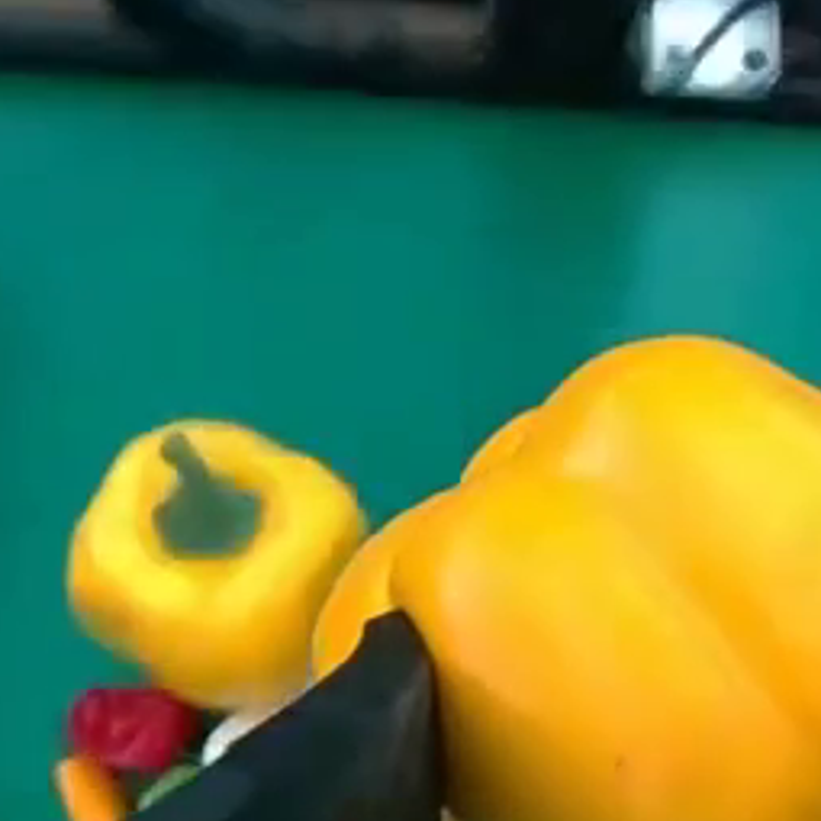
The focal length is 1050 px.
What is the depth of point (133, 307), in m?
0.394
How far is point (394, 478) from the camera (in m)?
0.370
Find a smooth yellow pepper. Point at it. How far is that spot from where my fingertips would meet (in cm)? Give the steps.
Where the fingertips would meet: pixel (658, 668), depth ≈ 10.9 cm
Smooth yellow pepper: pixel (217, 539), depth ≈ 27.8 cm
Forward = object depth - fingertip depth = 27.8 - 10.9 = 16.9 cm
Right of the fingertips ≈ -10.1 cm
Down from the fingertips ≈ -0.6 cm
Distance = √(forward² + right² + down²) = √(16.9² + (-10.1)² + (-0.6)²) = 19.7 cm
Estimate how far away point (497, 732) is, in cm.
9.2
